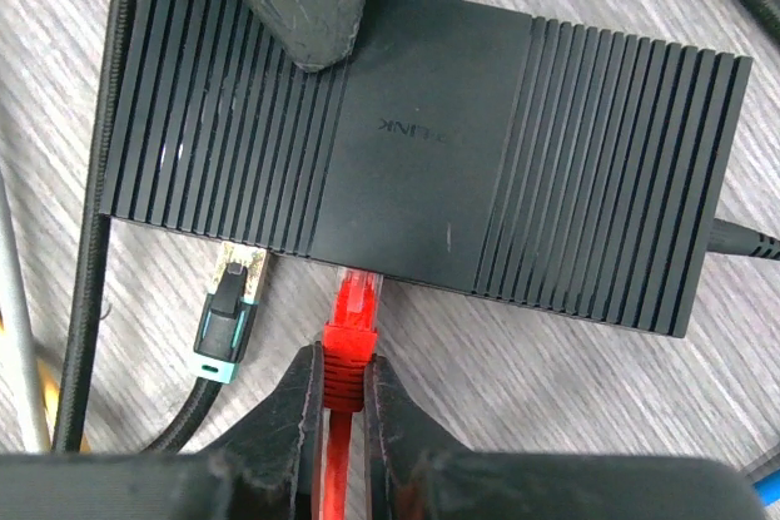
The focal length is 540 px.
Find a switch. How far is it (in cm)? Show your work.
Pixel: (425, 138)
Endpoints: (98, 109), (720, 188)
Size in pixels = sqrt((720 - 98)^2 + (188 - 109)^2) = 627 px
True size: about 14.8 cm
Distance from the camera = focal length * true size / size in pixels = 540 * 14.8 / 627 = 12.7 cm
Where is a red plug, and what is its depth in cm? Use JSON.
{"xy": [356, 307], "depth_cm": 13.5}
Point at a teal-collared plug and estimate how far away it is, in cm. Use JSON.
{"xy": [227, 320], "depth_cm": 13.9}
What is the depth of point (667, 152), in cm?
12.2
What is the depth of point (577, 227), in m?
0.124
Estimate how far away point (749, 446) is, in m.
0.153
